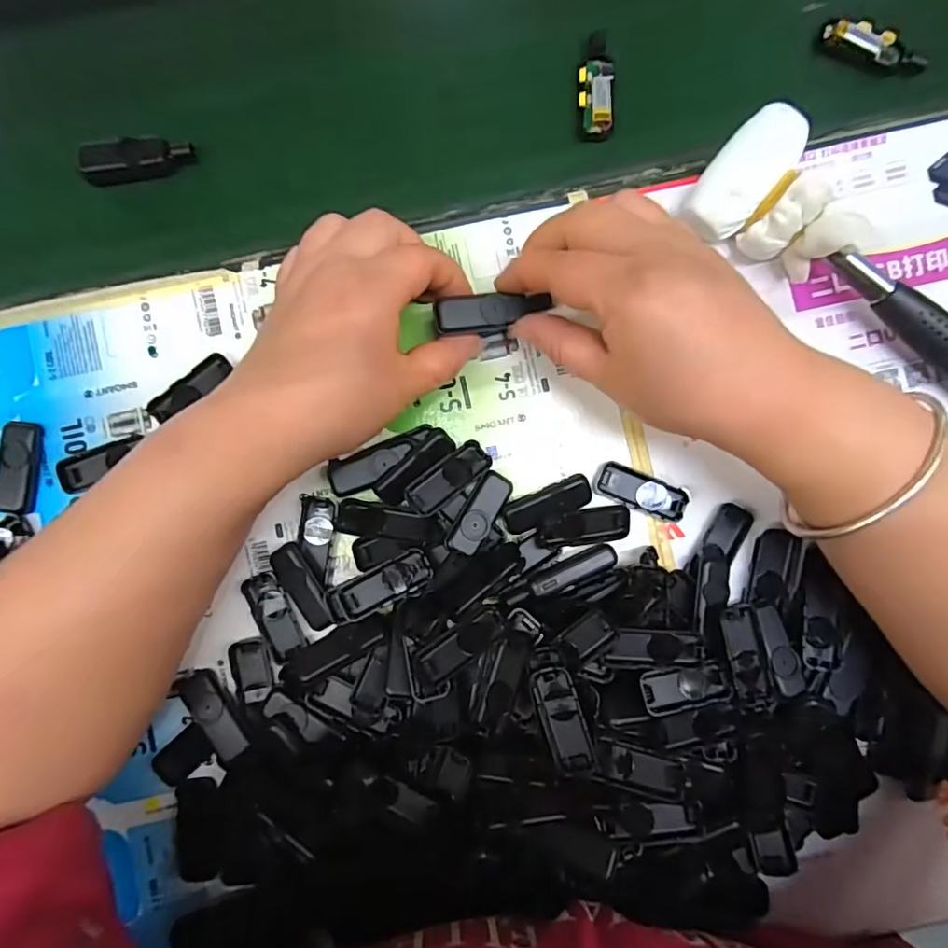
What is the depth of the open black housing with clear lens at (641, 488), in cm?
27.2
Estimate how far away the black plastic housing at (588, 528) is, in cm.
26.8
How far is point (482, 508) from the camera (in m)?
0.259
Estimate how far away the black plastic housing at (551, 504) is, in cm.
26.8
